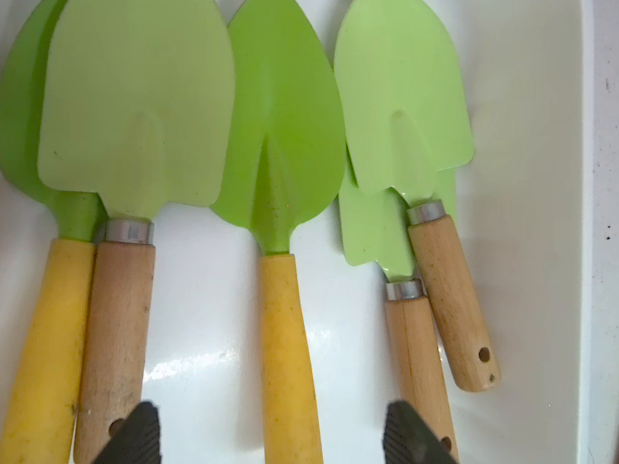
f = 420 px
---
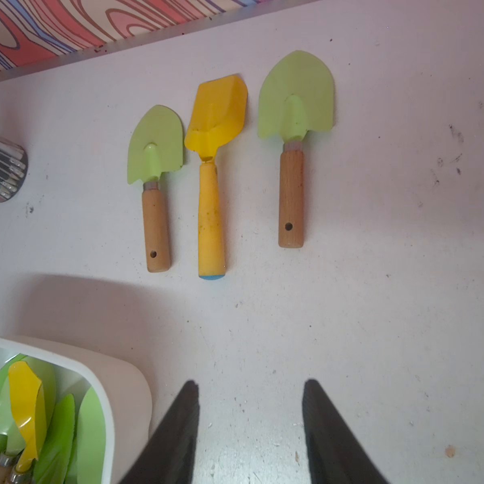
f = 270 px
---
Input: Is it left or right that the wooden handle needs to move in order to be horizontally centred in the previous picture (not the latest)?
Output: right
